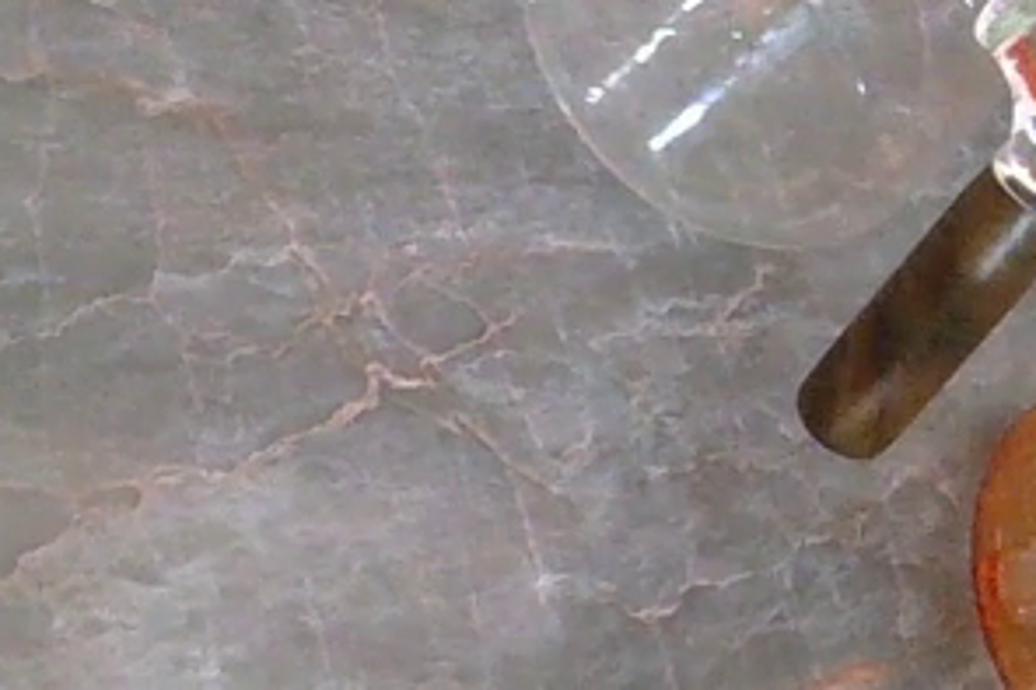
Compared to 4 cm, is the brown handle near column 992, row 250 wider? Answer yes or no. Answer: no
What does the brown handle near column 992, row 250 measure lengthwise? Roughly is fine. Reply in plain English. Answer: It's about 6 cm long.
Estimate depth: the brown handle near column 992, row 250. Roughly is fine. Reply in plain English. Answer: Maybe 25 cm.
